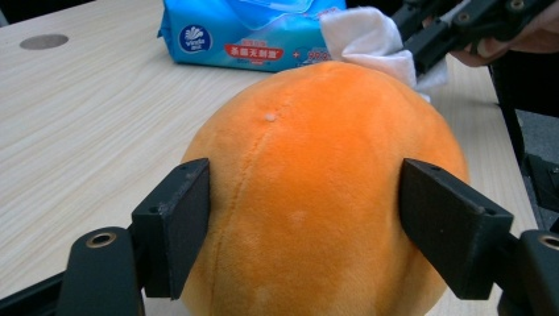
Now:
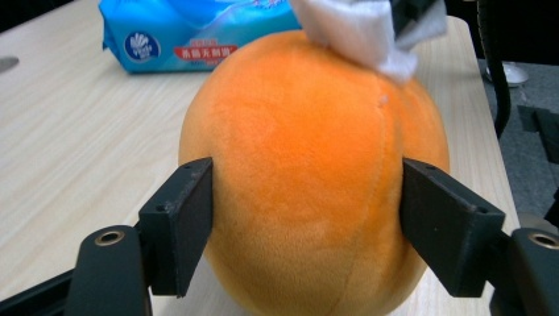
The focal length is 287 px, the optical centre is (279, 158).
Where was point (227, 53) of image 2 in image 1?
[273, 55]
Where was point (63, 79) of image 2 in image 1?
[112, 60]
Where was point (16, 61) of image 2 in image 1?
[65, 39]
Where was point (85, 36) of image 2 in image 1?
[130, 25]
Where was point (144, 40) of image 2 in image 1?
[199, 33]
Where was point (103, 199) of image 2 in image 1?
[157, 168]
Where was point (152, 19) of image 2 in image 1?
[210, 15]
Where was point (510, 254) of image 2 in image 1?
on the gripper
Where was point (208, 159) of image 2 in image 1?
on the gripper
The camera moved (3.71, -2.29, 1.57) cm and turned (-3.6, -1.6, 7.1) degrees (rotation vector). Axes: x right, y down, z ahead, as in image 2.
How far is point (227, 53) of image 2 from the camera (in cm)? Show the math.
In image 1: (273, 55)
Lens distortion: small
Corrected for the turn = (273, 55) rotated by (3.6, 1.6, -7.1) degrees = (267, 35)
Parallax in x = 267 − 227 = 40 px
Pixels from centre = 267 − 279 = -12 px
Depth = (focal length × move right − pixels from centre × move ahead) ÷ parallax = (287 × 3.71 − (-12) × 1.57) ÷ 40 = (1064.77 − (-18.84)) ÷ 40 = 1083.61 ÷ 40 = 27.1 cm
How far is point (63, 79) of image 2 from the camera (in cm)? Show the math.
In image 1: (112, 60)
Lens distortion: small
Corrected for the turn = (112, 60) rotated by (3.6, 1.6, -7.1) degrees = (107, 63)
Parallax in x = 107 − 63 = 44 px
Pixels from centre = 107 − 279 = -172 px
Depth = (focal length × move right − pixels from centre × move ahead) ÷ parallax = (287 × 3.71 − (-172) × 1.57) ÷ 44 = (1064.77 − (-270.04)) ÷ 44 = 1334.81 ÷ 44 = 30.3 cm
